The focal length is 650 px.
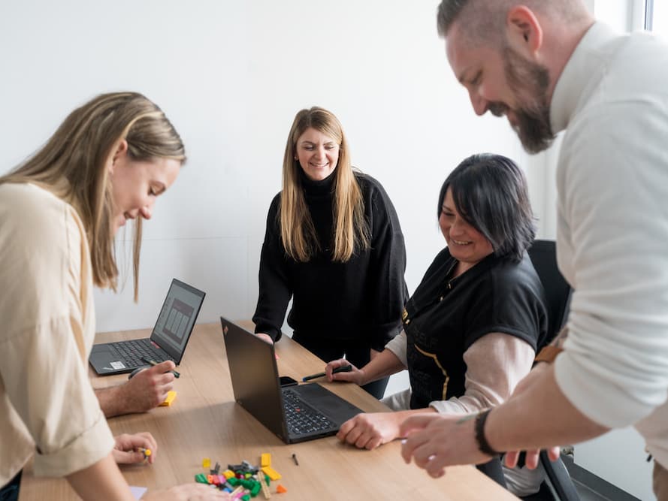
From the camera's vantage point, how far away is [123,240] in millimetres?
2622

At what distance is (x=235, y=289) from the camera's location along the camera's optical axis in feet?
9.30

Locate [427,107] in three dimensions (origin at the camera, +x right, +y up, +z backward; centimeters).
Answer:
(45, 69, -310)

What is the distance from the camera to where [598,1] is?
2.97 meters

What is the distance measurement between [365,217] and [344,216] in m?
0.12

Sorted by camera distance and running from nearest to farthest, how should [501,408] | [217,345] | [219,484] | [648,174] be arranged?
[648,174]
[501,408]
[219,484]
[217,345]

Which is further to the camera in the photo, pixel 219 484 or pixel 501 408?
pixel 219 484

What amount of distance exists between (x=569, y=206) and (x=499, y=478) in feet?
3.00

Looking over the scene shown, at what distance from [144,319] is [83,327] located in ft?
5.57

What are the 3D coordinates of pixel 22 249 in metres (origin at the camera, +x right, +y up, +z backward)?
(-0.44, 0.00, -0.93)

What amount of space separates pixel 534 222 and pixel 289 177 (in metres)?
1.08

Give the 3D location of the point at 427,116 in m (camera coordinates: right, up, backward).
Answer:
(0.45, 0.64, -3.10)

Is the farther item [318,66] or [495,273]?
[318,66]

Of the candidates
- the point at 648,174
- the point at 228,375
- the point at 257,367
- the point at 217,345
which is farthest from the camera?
the point at 217,345

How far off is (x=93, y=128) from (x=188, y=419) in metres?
0.81

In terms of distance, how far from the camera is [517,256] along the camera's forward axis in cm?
170

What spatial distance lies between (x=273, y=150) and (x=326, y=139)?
42 cm

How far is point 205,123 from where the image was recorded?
8.88 feet

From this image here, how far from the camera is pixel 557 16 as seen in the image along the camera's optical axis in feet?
2.99

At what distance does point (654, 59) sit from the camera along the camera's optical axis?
32.4 inches

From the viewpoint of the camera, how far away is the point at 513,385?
60.5 inches

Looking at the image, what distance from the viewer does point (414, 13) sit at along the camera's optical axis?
300 centimetres

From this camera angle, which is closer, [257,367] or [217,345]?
[257,367]
